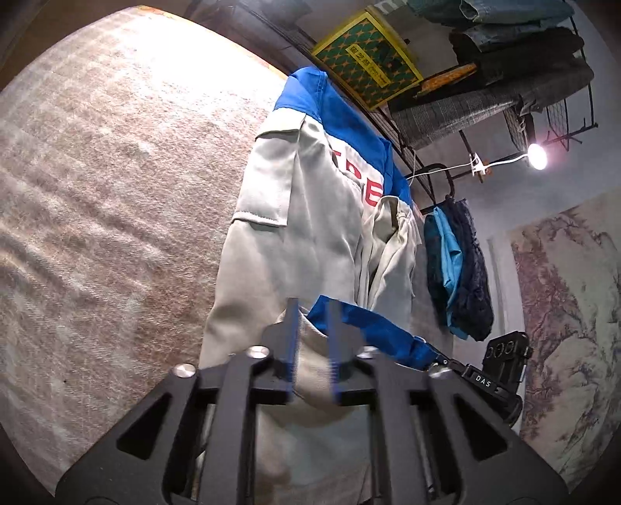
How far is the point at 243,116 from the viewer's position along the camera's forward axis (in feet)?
0.81

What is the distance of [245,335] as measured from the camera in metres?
0.16

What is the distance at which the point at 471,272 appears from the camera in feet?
1.40

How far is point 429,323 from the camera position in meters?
0.47

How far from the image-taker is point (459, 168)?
114.9 cm

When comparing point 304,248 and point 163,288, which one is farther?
point 304,248

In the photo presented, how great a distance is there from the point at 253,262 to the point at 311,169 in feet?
0.38

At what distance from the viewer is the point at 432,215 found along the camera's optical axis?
58.0 centimetres

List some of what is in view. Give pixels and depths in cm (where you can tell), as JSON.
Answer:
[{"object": "plaid blanket", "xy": [97, 194]}, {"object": "grey-and-blue jacket", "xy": [295, 218], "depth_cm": 21.0}]

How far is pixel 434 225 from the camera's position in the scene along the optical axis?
0.56m

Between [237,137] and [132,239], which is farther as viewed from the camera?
[237,137]

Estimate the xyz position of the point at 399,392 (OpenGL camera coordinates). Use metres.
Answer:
(0.027, -0.045, -0.061)

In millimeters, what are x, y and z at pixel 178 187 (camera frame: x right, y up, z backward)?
(-113, 51, -175)

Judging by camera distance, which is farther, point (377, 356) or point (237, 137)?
point (237, 137)

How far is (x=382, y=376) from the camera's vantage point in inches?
2.73

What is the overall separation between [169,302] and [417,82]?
0.98 m

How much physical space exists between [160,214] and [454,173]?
4.761ft

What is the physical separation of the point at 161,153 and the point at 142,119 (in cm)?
4.4
